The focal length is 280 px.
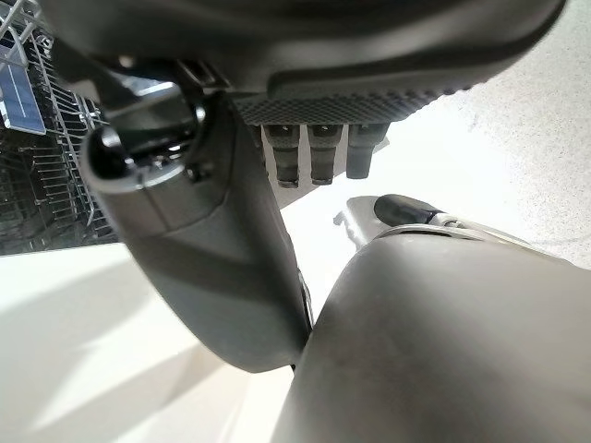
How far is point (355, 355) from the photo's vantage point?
3.21 inches

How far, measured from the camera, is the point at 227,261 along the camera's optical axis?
64mm

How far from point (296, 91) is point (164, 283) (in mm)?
53

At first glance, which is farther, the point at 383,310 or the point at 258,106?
the point at 383,310

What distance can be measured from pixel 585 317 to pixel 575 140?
625 mm

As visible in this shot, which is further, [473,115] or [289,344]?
[473,115]

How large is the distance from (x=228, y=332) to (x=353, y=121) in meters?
0.072

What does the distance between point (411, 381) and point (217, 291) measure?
0.179ft

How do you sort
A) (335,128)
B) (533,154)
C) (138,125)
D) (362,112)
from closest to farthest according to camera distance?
(138,125), (362,112), (335,128), (533,154)

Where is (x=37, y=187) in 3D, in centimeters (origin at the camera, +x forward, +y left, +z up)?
(44.3, 41.2, 6.9)

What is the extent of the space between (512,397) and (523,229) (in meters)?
0.610

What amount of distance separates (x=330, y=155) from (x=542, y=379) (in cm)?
12.3

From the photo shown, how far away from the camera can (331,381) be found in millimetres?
78

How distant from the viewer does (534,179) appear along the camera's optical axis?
0.528 m

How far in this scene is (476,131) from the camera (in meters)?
0.554

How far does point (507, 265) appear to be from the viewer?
115mm

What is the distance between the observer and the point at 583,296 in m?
0.102

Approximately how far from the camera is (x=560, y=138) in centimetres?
51.5

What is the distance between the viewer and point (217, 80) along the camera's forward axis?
0.162 feet

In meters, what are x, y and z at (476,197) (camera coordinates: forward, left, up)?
(0.553, -0.359, 0.065)

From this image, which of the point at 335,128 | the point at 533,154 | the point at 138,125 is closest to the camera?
the point at 138,125

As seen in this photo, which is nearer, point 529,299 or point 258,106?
point 258,106

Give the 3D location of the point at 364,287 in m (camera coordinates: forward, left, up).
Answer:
(0.105, -0.026, -0.021)
